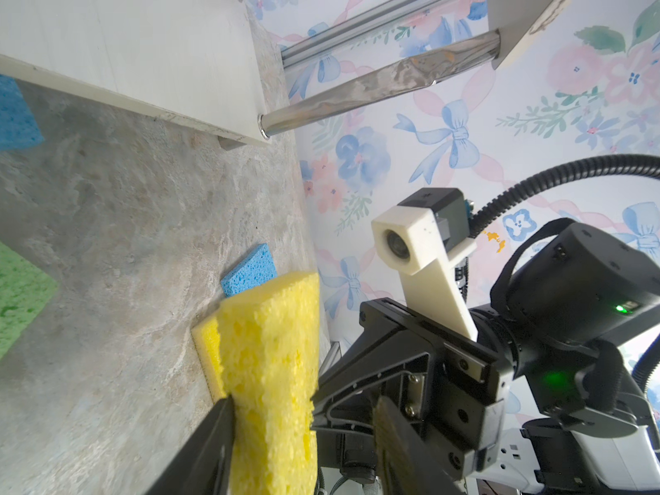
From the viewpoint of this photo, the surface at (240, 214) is 40 cm away.
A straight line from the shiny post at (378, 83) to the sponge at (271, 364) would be 32 cm long.
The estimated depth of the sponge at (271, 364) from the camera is 9 cm.
